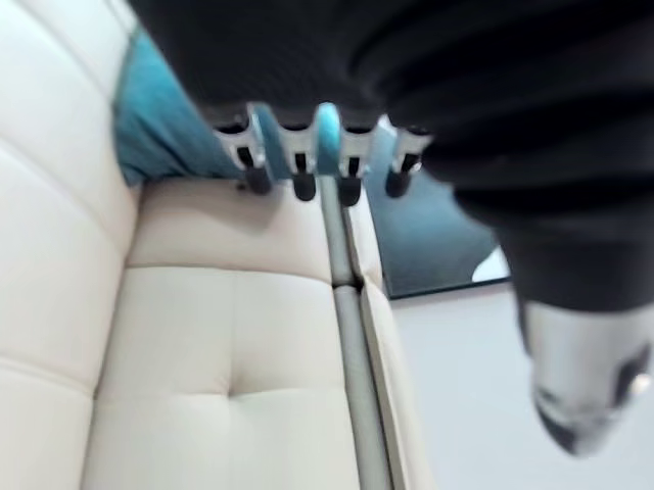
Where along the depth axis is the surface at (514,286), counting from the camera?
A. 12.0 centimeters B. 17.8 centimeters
A. 12.0 centimeters
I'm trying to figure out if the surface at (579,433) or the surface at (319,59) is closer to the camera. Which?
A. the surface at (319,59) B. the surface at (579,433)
A. the surface at (319,59)
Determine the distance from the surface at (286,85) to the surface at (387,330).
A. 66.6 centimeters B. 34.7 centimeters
A. 66.6 centimeters
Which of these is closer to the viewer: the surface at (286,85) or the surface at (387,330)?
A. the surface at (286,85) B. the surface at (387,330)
A. the surface at (286,85)
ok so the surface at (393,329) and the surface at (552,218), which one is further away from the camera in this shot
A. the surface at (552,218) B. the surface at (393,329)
B. the surface at (393,329)
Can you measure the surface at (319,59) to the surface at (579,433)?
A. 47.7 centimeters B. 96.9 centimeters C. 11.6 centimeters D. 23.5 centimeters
D. 23.5 centimeters
